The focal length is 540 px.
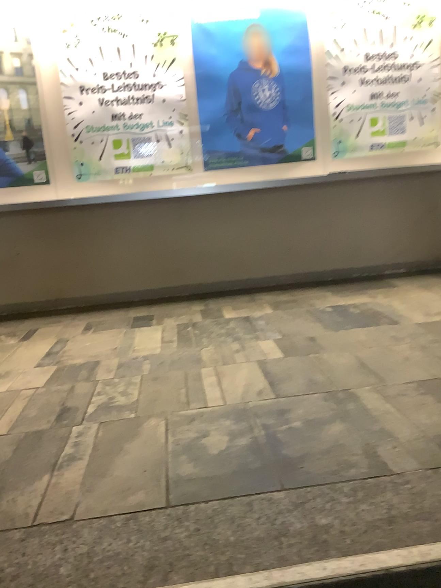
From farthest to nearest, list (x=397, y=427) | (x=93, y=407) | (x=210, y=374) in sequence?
(x=210, y=374)
(x=93, y=407)
(x=397, y=427)

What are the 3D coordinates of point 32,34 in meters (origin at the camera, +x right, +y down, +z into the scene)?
(-1.28, -1.76, 3.66)

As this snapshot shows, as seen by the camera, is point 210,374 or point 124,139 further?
point 124,139

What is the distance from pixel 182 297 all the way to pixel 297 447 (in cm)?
260

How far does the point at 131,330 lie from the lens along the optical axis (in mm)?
3138

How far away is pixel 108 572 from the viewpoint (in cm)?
110

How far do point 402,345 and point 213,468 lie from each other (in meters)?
1.25

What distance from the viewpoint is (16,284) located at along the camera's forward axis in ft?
13.0

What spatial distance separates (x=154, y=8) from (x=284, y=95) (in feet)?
3.53

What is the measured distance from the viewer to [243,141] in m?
3.93

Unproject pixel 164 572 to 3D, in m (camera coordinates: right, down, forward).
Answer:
(-0.11, 0.55, 1.08)

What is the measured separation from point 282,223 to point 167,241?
88cm

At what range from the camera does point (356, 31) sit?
152 inches

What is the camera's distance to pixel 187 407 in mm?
1932

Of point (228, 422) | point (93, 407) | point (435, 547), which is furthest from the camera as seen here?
point (93, 407)

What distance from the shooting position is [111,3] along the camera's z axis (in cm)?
365

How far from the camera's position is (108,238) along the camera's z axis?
13.0ft

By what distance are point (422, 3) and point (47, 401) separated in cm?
372

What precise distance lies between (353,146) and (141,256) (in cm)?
177

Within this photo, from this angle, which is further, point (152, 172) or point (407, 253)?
point (407, 253)

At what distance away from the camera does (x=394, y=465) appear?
1394mm

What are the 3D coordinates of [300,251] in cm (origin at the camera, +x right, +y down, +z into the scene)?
(61, -33, 414)

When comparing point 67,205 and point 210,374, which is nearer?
point 210,374
